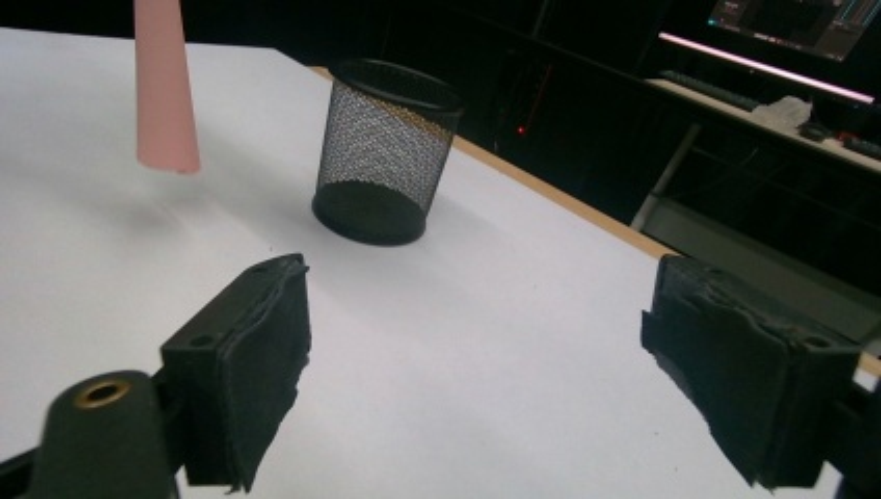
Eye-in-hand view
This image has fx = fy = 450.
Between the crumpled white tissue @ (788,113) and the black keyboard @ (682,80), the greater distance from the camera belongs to the black keyboard.
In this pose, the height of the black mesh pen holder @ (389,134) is 10 centimeters.
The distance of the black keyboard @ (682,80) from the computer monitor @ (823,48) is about 37 centimeters.
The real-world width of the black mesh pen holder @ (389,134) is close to 8 centimeters.
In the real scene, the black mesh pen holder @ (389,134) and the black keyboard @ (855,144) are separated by 142 centimeters, point to point.
